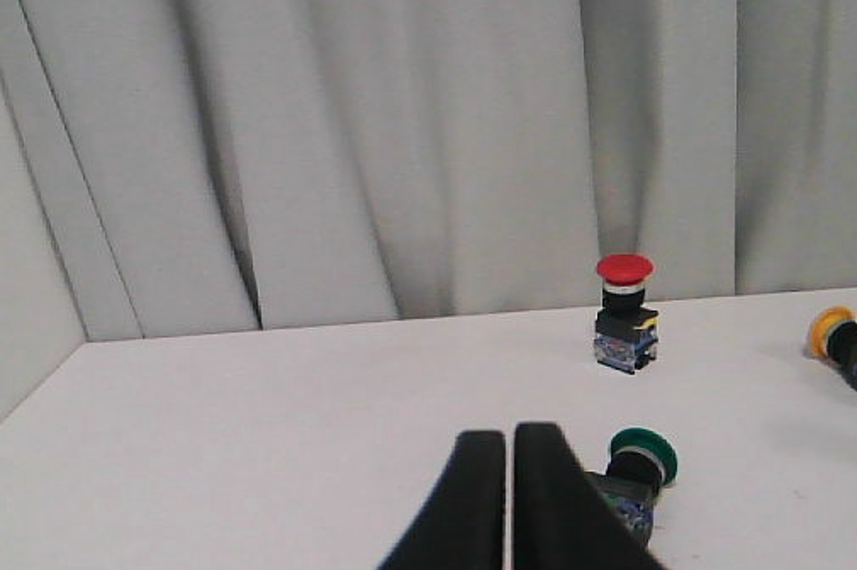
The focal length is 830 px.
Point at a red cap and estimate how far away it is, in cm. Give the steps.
Position in the image: (625, 270)
Edges: (596, 270), (652, 270)
Apparent span = 652 - 596 = 56 px
Real span ≈ 3.7 cm
Depth = focal length * real span / apparent span = 830 * 3.7 / 56 = 54.8 cm
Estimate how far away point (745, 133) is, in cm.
64.0
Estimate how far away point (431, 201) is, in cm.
65.4
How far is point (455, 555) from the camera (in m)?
0.082
